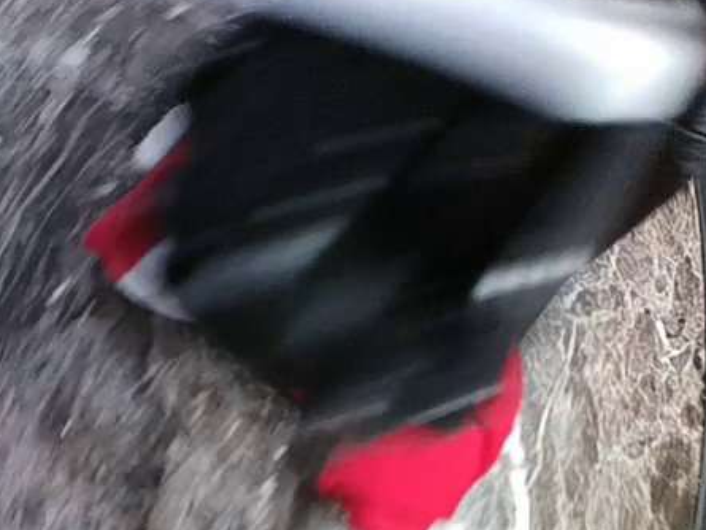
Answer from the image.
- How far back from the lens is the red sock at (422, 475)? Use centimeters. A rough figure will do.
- ~11 cm
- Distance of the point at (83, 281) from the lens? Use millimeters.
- ~129 mm
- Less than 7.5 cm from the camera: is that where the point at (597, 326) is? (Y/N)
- N
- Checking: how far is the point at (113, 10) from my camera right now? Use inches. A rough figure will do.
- ~6 in
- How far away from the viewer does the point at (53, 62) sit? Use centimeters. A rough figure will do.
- ~15 cm
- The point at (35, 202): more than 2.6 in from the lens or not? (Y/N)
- Y
